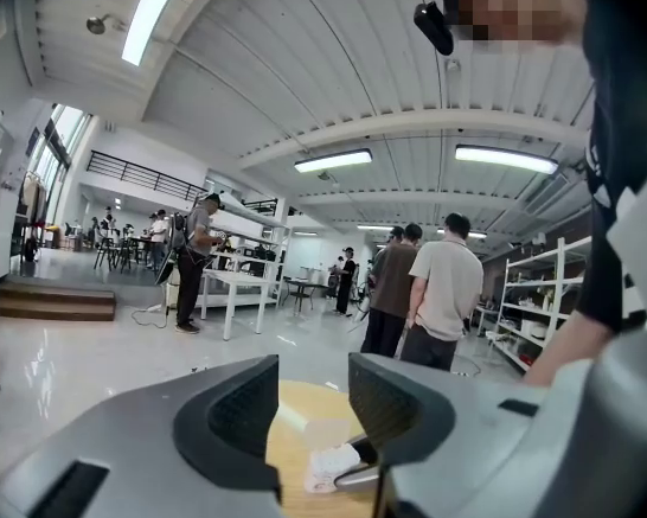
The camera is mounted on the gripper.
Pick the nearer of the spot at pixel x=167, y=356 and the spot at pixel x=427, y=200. The spot at pixel x=167, y=356.
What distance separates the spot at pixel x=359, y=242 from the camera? ~5.03 m.
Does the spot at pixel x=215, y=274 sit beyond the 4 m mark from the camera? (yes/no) No.
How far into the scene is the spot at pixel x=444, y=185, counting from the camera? ~2.79 m.
